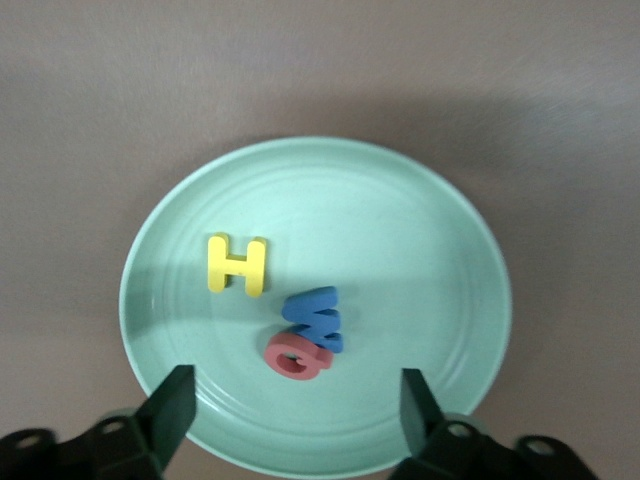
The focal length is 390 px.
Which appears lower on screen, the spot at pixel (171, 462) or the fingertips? the spot at pixel (171, 462)
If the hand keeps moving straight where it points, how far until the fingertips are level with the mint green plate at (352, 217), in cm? 4.3
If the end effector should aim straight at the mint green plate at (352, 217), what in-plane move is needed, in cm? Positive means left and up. (-2.5, +7.3)
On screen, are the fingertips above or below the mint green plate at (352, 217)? below
